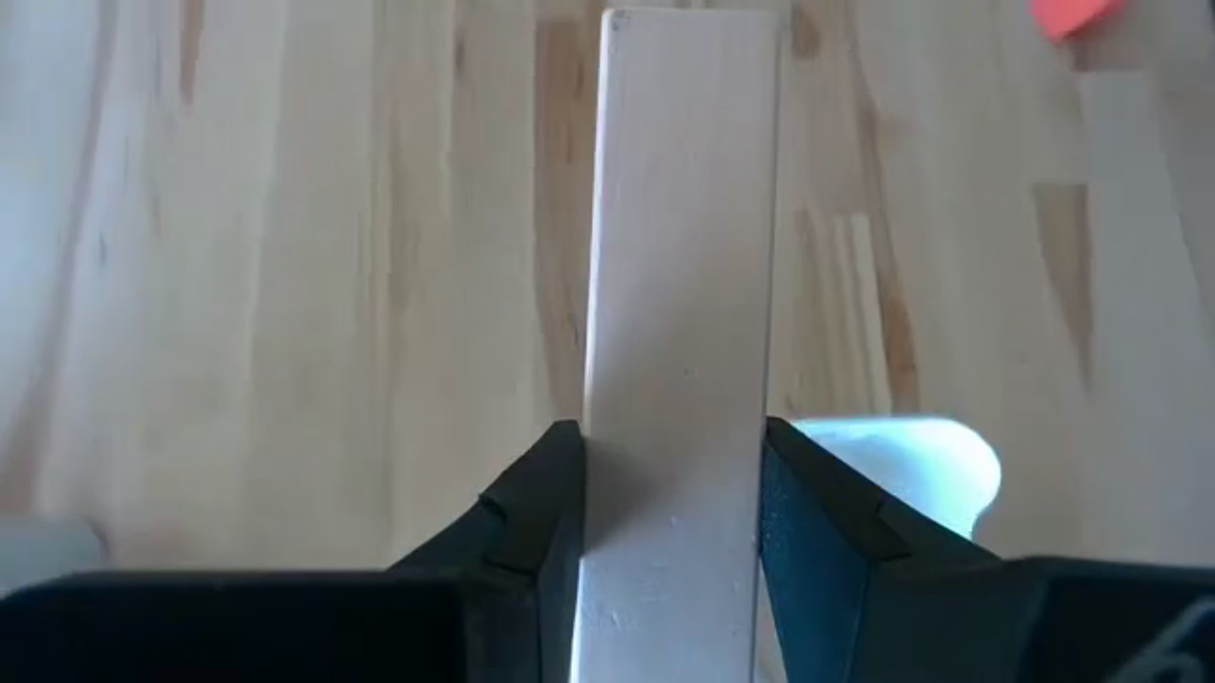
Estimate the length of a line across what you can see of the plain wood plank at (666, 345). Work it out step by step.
Actual span ≈ 2.8 cm
Endpoints: (589, 342), (765, 350)
Span in pixels = √((765 - 589)² + (350 - 342)²) = 176 px
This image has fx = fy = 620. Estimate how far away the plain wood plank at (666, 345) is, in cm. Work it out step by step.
Distance from the camera = focal length × actual span / span in pixels = 620 × 2.8 / 176 = 9.9 cm
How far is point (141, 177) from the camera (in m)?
0.31
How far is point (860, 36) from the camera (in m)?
0.35
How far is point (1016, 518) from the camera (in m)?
0.30
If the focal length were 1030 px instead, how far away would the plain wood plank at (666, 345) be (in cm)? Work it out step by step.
Distance from the camera = focal length × actual span / span in pixels = 1030 × 2.8 / 176 = 16.4 cm
